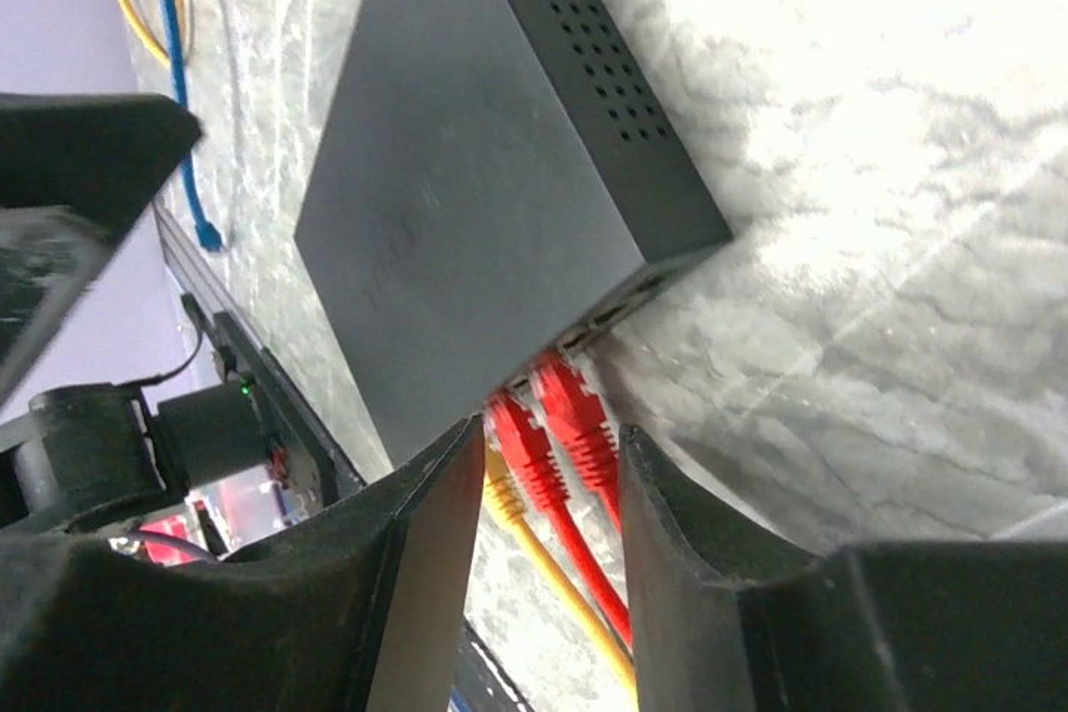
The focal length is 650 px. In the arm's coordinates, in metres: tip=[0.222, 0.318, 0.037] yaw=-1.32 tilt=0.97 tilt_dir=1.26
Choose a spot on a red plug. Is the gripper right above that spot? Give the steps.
Red plug: at (571, 404)
Spot straight below the gripper: (569, 425)
Gap right in the image ≈ 0.000 m
Gap up in the image ≈ 0.005 m
Image right, in the arm's axes = (cos(yaw), sin(yaw)) = (cos(-1.32), sin(-1.32)) = (0.248, -0.969)
Image up, in the arm's axes = (-sin(yaw), cos(yaw)) = (0.969, 0.248)
Move = gap right * image right + gap up * image up = 0.000 * (0.248, -0.969) + 0.005 * (0.969, 0.248) = (0.005, 0.001) m
Goal = tip + move = (0.222, 0.318) + (0.005, 0.001) = (0.227, 0.319) m
Length of the move = sqrt(0.005^2 + 0.001^2) = 0.005 m
Lined up (within 0.02 m)? 0.005 < 0.02, so yes
